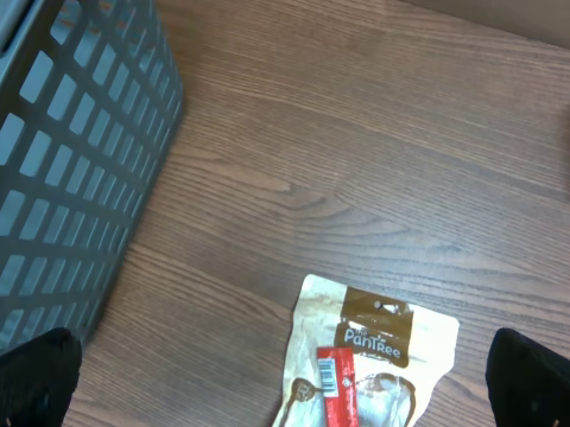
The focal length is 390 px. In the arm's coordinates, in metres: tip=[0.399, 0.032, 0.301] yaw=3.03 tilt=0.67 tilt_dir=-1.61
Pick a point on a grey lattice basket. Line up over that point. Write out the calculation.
Grey lattice basket: pixel (20, 208)
Spot straight below the gripper: (291, 309)
Gap right in the image ≈ -0.150 m
Gap up in the image ≈ 0.060 m
Image right, in the arm's axes = (cos(yaw), sin(yaw)) = (cos(3.03), sin(3.03)) = (-0.994, 0.111)
Image up, in the arm's axes = (-sin(yaw), cos(yaw)) = (-0.111, -0.994)
Move = gap right × image right + gap up × image up = -0.150 × (-0.994, 0.111) + 0.060 × (-0.111, -0.994) = (0.142, -0.076) m
Target = tip + move = (0.399, 0.032) + (0.142, -0.076) = (0.541, -0.044) m
Length of the move = √(0.142² + (-0.076)²) = 0.161 m
Lined up before the move (within 0.02 m)? 0.161 ≥ 0.02, so no
